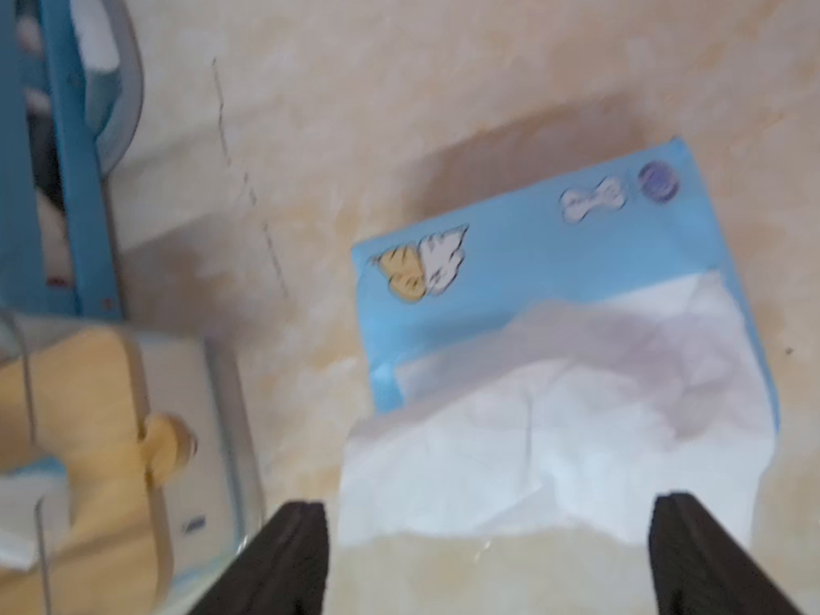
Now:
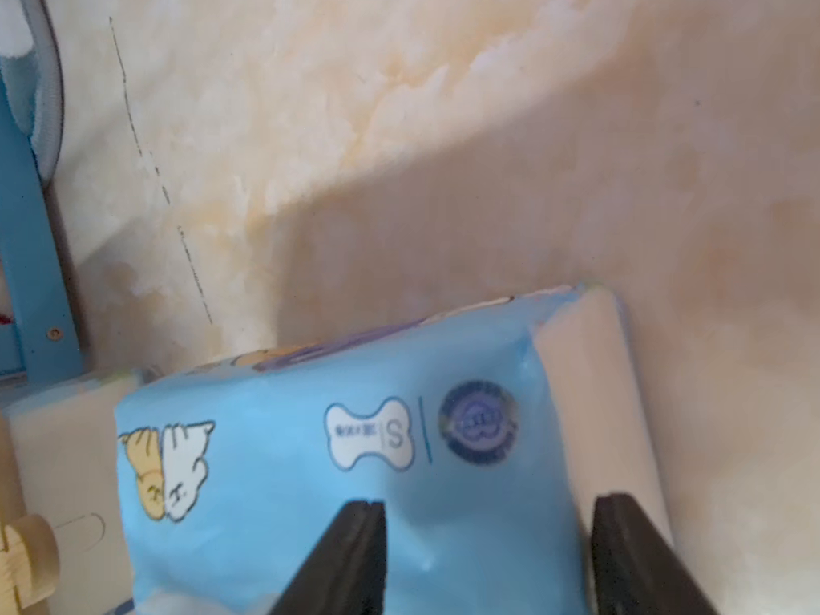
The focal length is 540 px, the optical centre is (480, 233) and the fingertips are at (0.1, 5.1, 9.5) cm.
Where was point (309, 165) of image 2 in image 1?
[403, 183]
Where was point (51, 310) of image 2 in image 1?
[103, 284]
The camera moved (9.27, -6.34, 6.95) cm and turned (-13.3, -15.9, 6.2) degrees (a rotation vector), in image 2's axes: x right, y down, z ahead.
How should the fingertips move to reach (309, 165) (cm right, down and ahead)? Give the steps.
Match in image 1: (403, 183)
Lens distortion: small
Without the rotation = (403, 183) rotated by (13.3, 15.9, -6.2) degrees = (542, 52)
Disparity in x = 542 − 309 = 233 px
Pixels from centre = 542 − 480 = 62 px
Depth = (focal length × move right − pixels from centre × move ahead) ÷ disparity = (540 × 9.27 − 62 × 6.95) ÷ 233 = (5005.8 − 430.9) ÷ 233 = 4574.9 ÷ 233 = 19.6 cm
Right of the camera ≈ -6.3 cm
Down from the camera ≈ -2.3 cm
From the fingertips = (right, down, depth) − fingertips = (-6.3, -2.3, 19.6) − (0.1, 5.1, 9.5) = (-6.4, -7.4, 10.1) cm
Between the fingers? no
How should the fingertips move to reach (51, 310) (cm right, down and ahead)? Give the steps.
Match in image 1: (103, 284)
Lens distortion: small
Without the rotation = (103, 284) rotated by (13.3, 15.9, -6.2) degrees = (295, 187)
Disparity in x = 295 − 51 = 244 px
Pixels from centre = 295 − 480 = -185 px
Depth = (focal length × move right − pixels from centre × move ahead) ÷ disparity = (540 × 9.27 − (-185) × 6.95) ÷ 244 = (5005.8 − (-1285.75)) ÷ 244 = 6291.55 ÷ 244 = 25.8 cm
Right of the camera ≈ -20.6 cm
Down from the camera ≈ 3.5 cm
From the fingertips = (right, down, depth) − fingertips = (-20.6, 3.5, 25.8) − (0.1, 5.1, 9.5) = (-20.7, -1.6, 16.3) cm
Between the fingers? no
